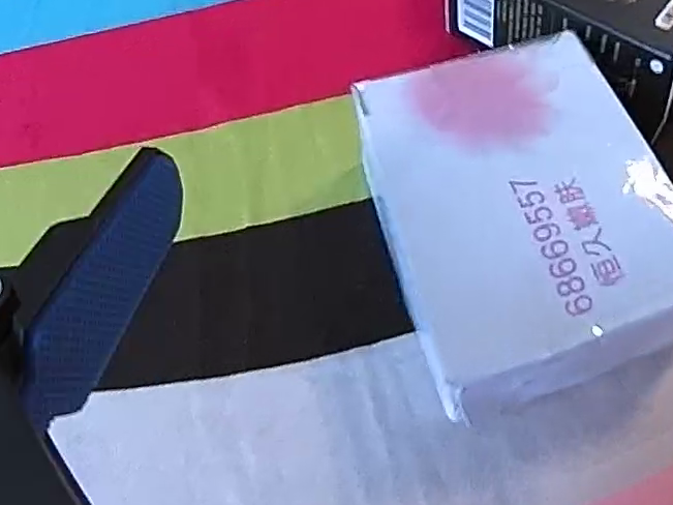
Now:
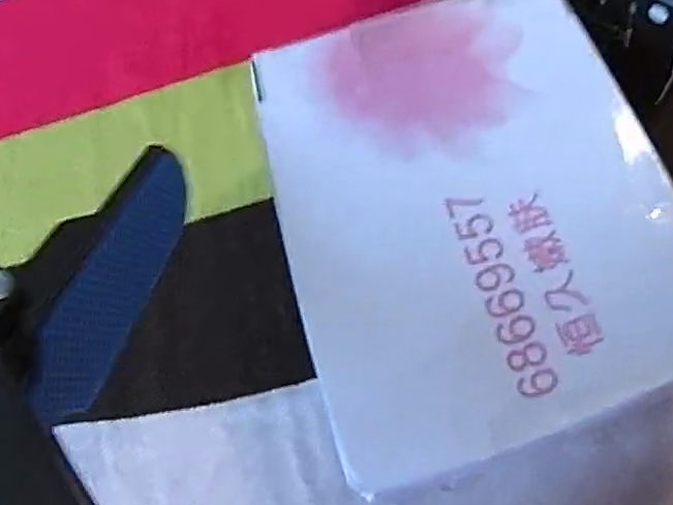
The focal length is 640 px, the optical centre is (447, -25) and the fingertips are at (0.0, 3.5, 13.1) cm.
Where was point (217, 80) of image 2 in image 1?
[300, 113]
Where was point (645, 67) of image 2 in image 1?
[645, 109]
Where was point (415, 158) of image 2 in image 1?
[487, 153]
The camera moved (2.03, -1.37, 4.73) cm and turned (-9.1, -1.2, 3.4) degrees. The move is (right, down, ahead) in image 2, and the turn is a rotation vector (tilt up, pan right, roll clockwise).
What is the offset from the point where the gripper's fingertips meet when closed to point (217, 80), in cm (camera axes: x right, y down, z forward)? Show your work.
In image 1: (300, 113)
Lens distortion: too large to triangulate
Depth by eye ≈ 16.9 cm
Right of the camera ≈ -6.4 cm
Down from the camera ≈ 2.9 cm
Offset = (right, down, depth) − fingertips = (-6.4, 2.9, 16.9) − (0.0, 3.5, 13.1) = (-6.4, -0.6, 3.8) cm
Would closing now pinch that exact spot? no
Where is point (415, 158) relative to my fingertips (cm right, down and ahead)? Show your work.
In image 1: (487, 153)
Lens distortion: small
Without the rotation = (487, 153) rotated by (9.1, 1.2, -3.4) degrees = (506, 45)
Parallax in y = 45 − 158 = -113 px
Pixels from centre = 45 − (-25) = 70 px
Depth = (focal length × move down − pixels from centre × move ahead) / parallax = (640 × (-1.37) − 70 × 4.73) / (-113) = (-876.8 − 331.1) / (-113) = -1207.9 / (-113) = 10.7 cm
Right of the camera = (x − centre x) × depth / focal length = (415 − 447) × 10.7 / 640 = -0.5 cm
Down from the camera = (y − centre y) × depth / focal length = (158 − (-25)) × 10.7 / 640 = 3.1 cm
Offset = (right, down, depth) − fingertips = (-0.5, 3.1, 10.7) − (0.0, 3.5, 13.1) = (-0.5, -0.4, -2.4) cm
Would closing now pinch that exact spot? yes
